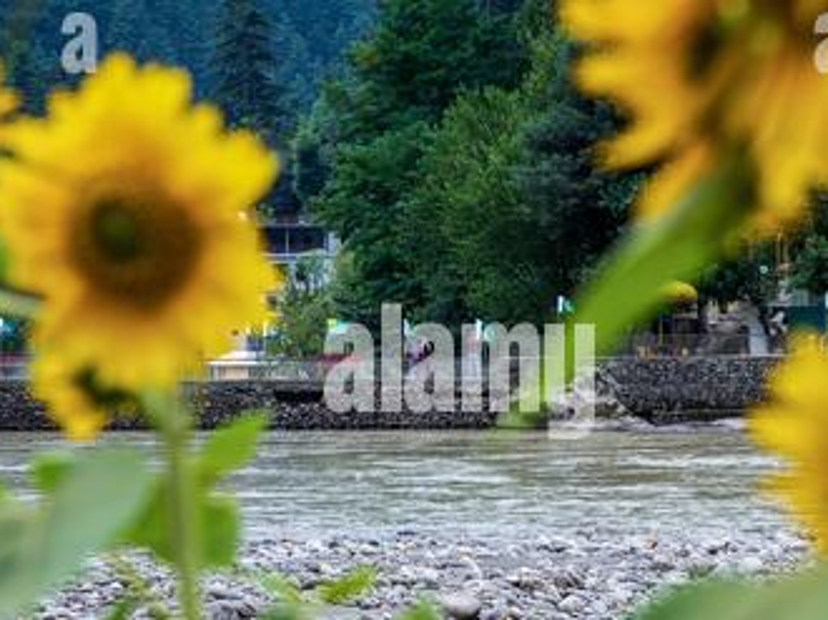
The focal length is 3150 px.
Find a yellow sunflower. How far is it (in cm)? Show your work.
Position in the image: (134, 224)
Endpoints: (101, 66), (169, 385)
Apparent span = sqrt((169 - 101)**2 + (385 - 66)**2) = 326 px
True span ~ 16.7 cm
Depth = focal length * true span / apparent span = 3150 * 16.7 / 326 = 161.4 cm
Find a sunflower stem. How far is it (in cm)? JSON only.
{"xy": [186, 576], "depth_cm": 170.3}
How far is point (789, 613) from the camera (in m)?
1.40
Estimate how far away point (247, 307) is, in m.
1.63
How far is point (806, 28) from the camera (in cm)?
146.3
